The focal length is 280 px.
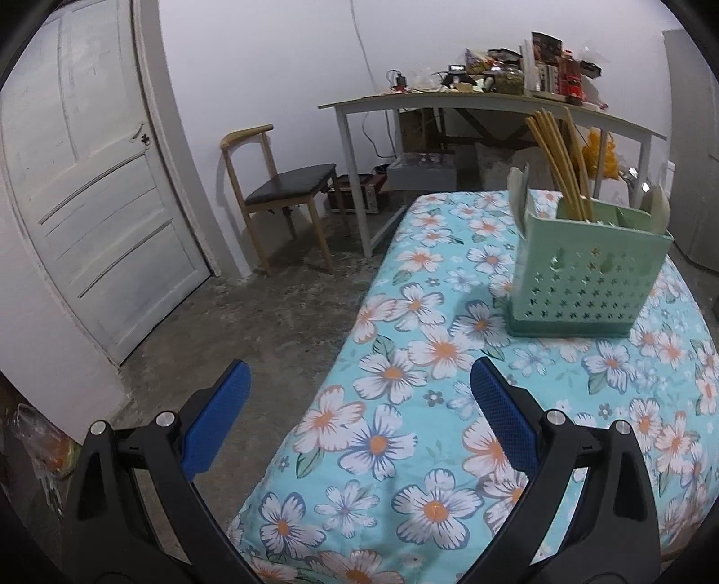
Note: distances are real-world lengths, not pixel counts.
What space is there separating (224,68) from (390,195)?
1.302 m

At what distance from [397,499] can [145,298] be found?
147.8 cm

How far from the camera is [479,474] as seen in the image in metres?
0.167

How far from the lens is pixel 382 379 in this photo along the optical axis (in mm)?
256

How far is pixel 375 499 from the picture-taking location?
16.7cm

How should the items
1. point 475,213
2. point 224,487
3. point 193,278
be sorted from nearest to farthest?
point 475,213 < point 224,487 < point 193,278

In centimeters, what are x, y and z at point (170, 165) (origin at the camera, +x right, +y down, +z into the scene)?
(-92.6, -58.4, 101.1)

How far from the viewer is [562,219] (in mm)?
226

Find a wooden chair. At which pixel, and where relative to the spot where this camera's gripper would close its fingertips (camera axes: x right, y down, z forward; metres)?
(279,189), offset (-0.349, -0.448, 0.962)

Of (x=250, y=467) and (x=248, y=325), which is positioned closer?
(x=250, y=467)

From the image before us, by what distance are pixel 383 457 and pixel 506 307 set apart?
8.68 inches

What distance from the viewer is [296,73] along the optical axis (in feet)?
4.100

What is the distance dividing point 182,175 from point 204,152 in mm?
186

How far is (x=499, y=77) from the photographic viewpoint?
766 mm

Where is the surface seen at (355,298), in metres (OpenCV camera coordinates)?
(-0.023, 0.047, 1.122)

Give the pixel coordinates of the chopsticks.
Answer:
(557,157)

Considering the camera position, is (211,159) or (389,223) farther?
(389,223)

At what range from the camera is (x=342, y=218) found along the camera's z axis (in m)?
1.558

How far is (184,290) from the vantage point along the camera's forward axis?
131.0 centimetres

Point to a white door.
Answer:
(90, 202)
